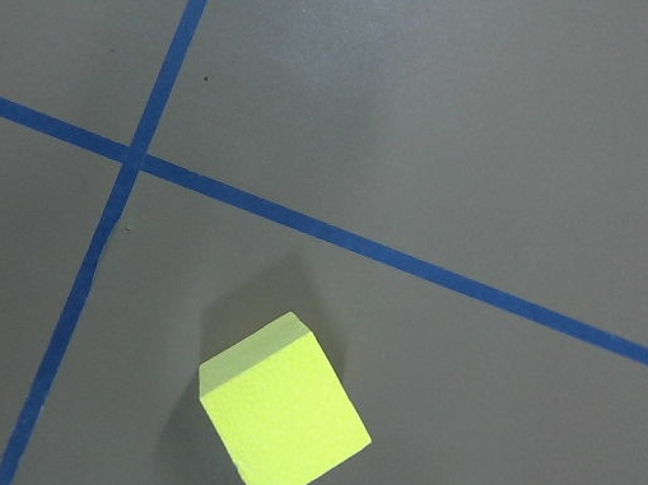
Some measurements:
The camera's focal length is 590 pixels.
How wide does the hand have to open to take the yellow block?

5.7 centimeters

